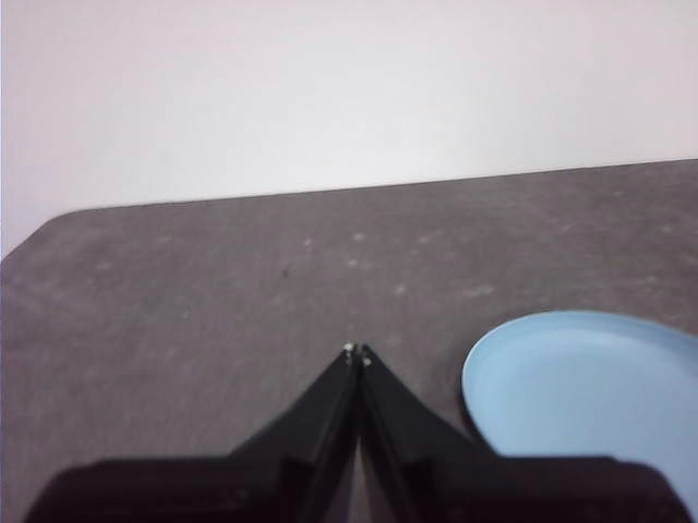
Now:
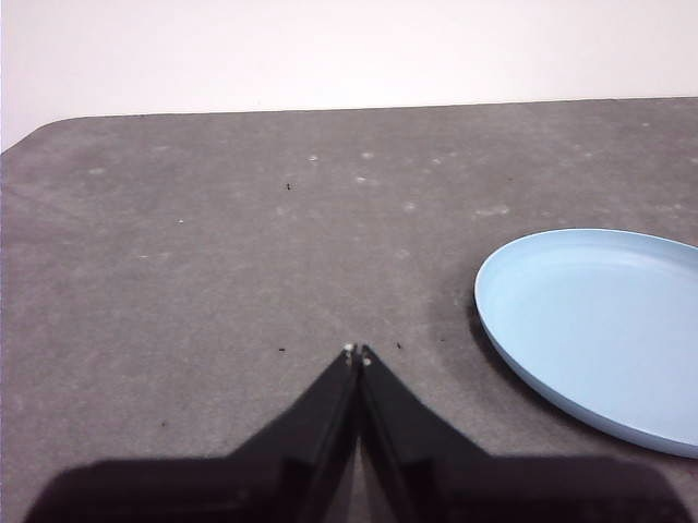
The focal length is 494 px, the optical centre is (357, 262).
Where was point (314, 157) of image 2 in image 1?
[308, 241]
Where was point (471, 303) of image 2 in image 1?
[460, 390]
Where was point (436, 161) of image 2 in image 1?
[423, 241]
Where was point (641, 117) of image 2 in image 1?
[614, 186]
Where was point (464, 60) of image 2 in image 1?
[444, 141]
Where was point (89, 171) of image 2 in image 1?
[97, 266]
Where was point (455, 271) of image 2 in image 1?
[444, 356]
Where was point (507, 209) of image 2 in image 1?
[491, 289]
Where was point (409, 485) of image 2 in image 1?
on the gripper
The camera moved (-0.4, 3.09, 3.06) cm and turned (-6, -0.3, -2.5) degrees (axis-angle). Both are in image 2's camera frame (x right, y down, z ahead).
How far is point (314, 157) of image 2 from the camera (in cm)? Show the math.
Match in image 1: (308, 241)
Lens distortion: small
With the camera's turn undone = (308, 241) rotated by (6, 0.3, 2.5) degrees = (312, 187)
Shift in y = 187 − 157 = 30 px
Pixels from centre = 187 − 262 = -75 px
Depth = (focal length × move down − pixels from centre × move ahead) ÷ shift = (494 × 3.09 − (-75) × 3.06) ÷ 30 = (1526.46 − (-229.5)) ÷ 30 = 1755.96 ÷ 30 = 58.5 cm
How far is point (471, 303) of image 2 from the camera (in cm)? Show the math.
Match in image 1: (460, 390)
Lens distortion: small
With the camera's turn undone = (460, 390) rotated by (6, 0.3, 2.5) degrees = (456, 340)
Shift in y = 340 − 303 = 37 px
Pixels from centre = 340 − 262 = 78 px
Depth = (focal length × move down − pixels from centre × move ahead) ÷ shift = (494 × 3.09 − 78 × 3.06) ÷ 37 = (1526.46 − 238.68) ÷ 37 = 1287.78 ÷ 37 = 34.8 cm
